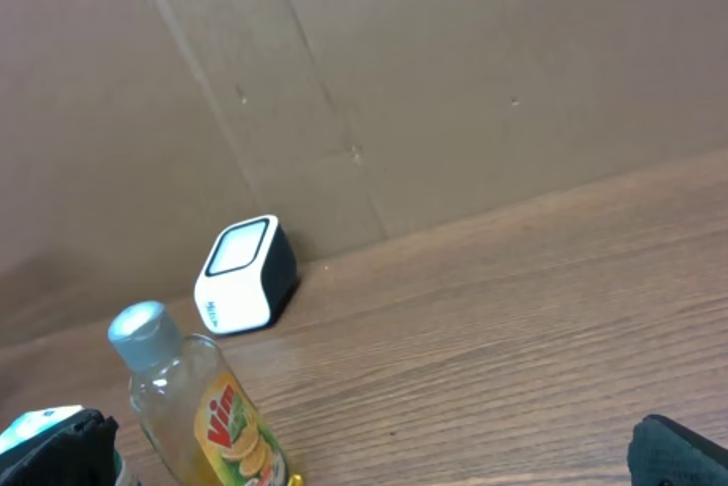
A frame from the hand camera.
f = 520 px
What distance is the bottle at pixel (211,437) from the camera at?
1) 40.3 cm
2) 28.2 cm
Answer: 2)
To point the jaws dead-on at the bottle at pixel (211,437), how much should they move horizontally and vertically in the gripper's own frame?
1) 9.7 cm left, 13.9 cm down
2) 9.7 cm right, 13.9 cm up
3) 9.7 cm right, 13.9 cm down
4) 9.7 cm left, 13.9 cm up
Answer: 1)
